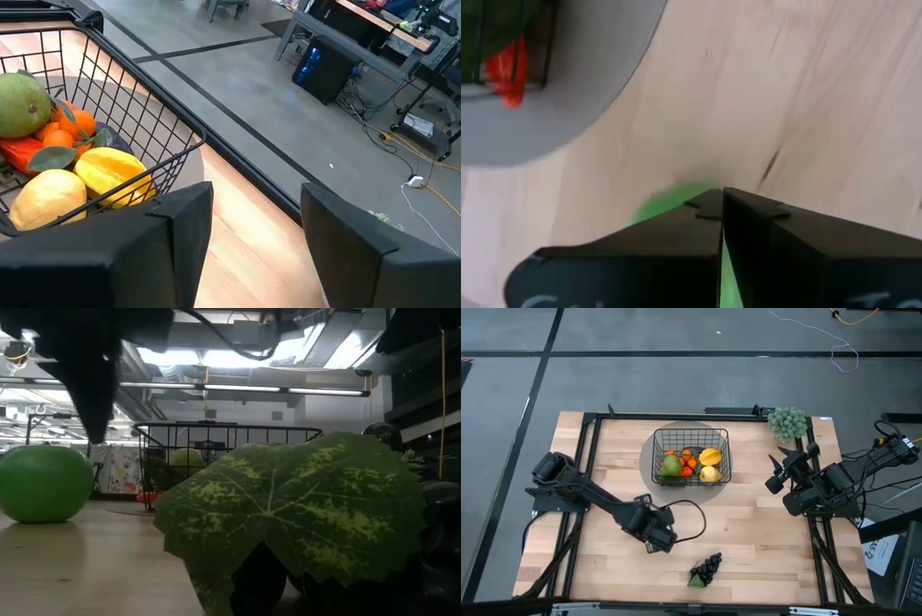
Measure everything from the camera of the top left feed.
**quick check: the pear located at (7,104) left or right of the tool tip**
left

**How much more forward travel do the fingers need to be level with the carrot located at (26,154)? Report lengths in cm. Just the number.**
21.5

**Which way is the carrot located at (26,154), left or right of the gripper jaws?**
left

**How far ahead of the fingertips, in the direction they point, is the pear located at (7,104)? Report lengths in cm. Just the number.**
22.9

